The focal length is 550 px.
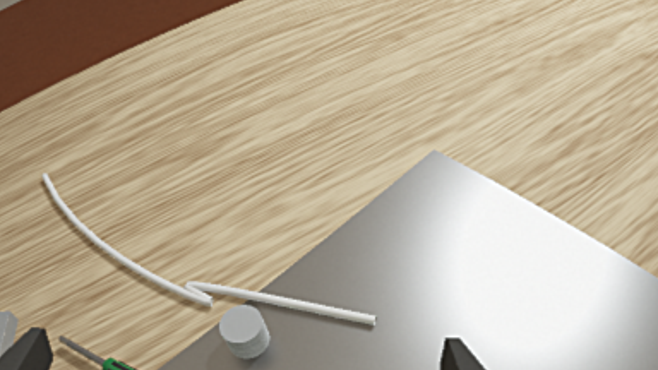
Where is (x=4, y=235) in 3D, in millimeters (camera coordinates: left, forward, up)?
(345, 515, -55)

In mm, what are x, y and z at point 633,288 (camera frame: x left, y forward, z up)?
(-237, 380, -81)

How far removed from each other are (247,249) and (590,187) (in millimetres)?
309

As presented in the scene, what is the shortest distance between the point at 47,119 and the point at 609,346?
686mm

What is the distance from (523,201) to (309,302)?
20.3 cm

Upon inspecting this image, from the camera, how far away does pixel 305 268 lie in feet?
1.449

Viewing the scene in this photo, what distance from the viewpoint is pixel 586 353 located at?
0.351 metres

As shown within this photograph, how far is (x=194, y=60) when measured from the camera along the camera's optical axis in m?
0.703

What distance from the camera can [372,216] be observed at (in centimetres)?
47.1

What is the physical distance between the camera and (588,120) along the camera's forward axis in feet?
1.709

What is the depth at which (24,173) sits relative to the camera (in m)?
0.585

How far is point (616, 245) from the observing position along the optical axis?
41.2 cm

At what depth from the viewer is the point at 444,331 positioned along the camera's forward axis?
384 millimetres

